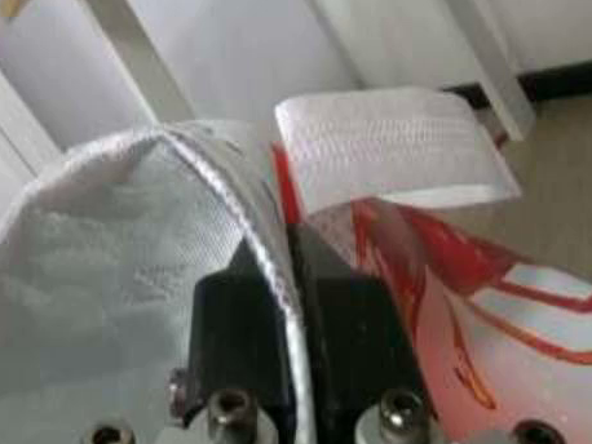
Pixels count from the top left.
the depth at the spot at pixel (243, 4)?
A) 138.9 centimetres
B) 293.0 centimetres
A) 138.9 centimetres

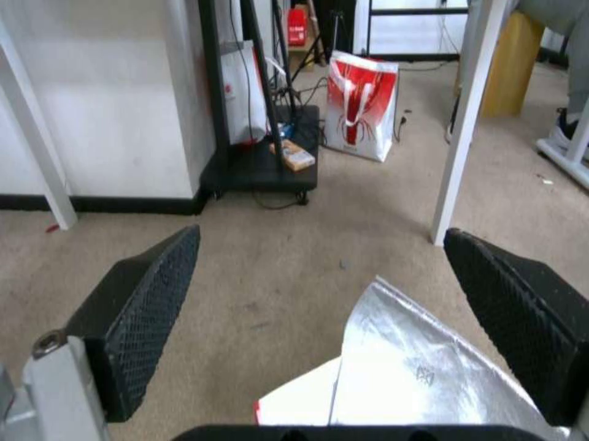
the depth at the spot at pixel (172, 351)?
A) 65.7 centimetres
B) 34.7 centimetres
A) 65.7 centimetres

